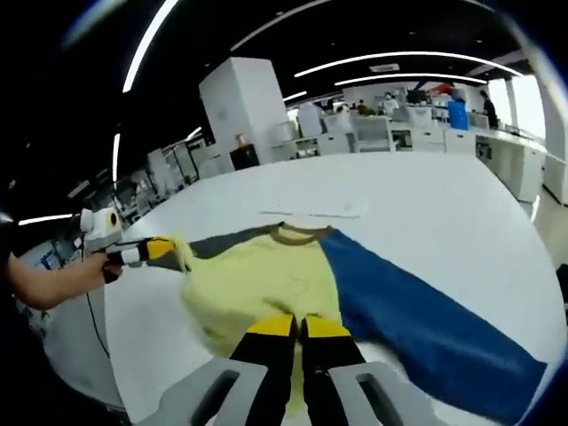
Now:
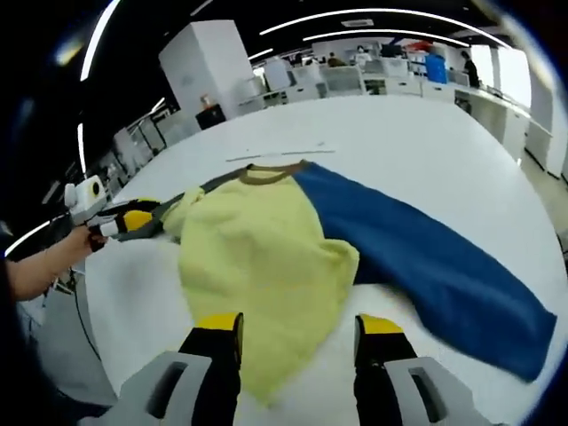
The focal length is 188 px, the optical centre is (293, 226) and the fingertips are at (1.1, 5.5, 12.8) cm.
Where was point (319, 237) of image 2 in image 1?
[335, 305]
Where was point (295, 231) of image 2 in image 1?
[314, 295]
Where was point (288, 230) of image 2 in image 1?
[309, 294]
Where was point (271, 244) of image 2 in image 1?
[292, 306]
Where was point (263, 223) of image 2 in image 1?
[287, 282]
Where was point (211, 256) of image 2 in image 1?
[235, 308]
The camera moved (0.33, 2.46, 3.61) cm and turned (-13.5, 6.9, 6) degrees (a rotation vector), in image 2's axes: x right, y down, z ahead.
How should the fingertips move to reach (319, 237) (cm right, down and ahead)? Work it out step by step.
Match in image 1: (335, 305)
Lens distortion: too large to triangulate
Depth by eye ~ 18.3 cm
Right of the camera = (x - centre x) * depth / focal length = (319 - 293) * 18.3 / 188 = 2.5 cm
Down from the camera = (y - centre y) * depth / focal length = (237 - 226) * 18.3 / 188 = 1.1 cm
From the fingertips = (right, down, depth) - fingertips = (2.5, 1.1, 18.3) - (1.1, 5.5, 12.8) = (1.4, -4.4, 5.5) cm
Would closing now pinch that exact spot? no
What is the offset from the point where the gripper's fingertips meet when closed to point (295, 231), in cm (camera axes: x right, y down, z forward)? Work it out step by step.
Match in image 1: (314, 295)
Lens distortion: too large to triangulate
Depth by eye ~ 18.8 cm
Right of the camera = (x - centre x) * depth / focal length = (295 - 293) * 18.8 / 188 = 0.2 cm
Down from the camera = (y - centre y) * depth / focal length = (231 - 226) * 18.8 / 188 = 0.5 cm
From the fingertips = (right, down, depth) - fingertips = (0.2, 0.5, 18.8) - (1.1, 5.5, 12.8) = (-0.9, -5.0, 6.0) cm
Would closing now pinch that exact spot? no
